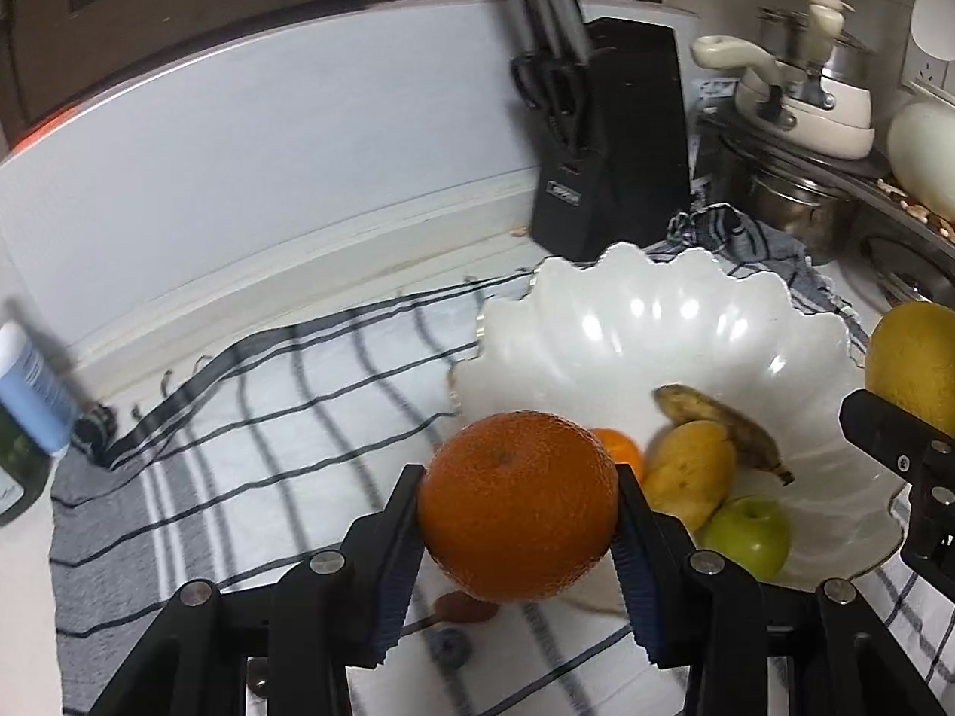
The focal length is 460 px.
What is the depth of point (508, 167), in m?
0.459
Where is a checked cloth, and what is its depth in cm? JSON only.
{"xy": [279, 418], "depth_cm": 31.1}
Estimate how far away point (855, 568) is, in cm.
16.7
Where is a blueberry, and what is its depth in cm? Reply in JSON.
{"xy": [450, 644], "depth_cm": 19.9}
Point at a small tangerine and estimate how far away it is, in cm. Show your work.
Pixel: (626, 448)
Edge pixels: (597, 428), (645, 469)
Span in pixels = √((645 − 597)² + (469 − 428)²) = 63 px
True span ≈ 3.6 cm
Depth = focal length × true span ÷ span in pixels = 460 × 3.6 ÷ 63 = 26.3 cm
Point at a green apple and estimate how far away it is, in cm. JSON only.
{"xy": [746, 531], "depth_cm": 19.6}
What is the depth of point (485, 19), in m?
0.334
